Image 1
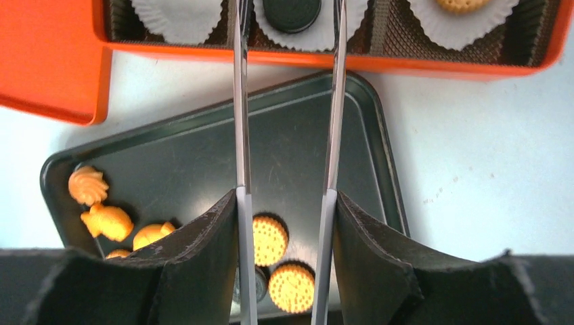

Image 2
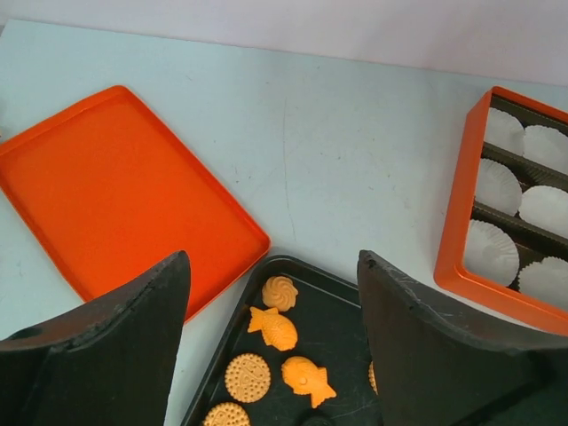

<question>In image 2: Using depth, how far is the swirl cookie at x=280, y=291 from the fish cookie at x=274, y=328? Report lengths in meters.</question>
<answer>0.043</answer>
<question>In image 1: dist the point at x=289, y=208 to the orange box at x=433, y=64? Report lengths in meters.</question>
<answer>0.170</answer>
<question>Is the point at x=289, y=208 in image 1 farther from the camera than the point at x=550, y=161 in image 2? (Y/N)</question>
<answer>N</answer>
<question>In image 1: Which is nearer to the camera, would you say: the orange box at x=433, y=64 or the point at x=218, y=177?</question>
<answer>orange box at x=433, y=64</answer>
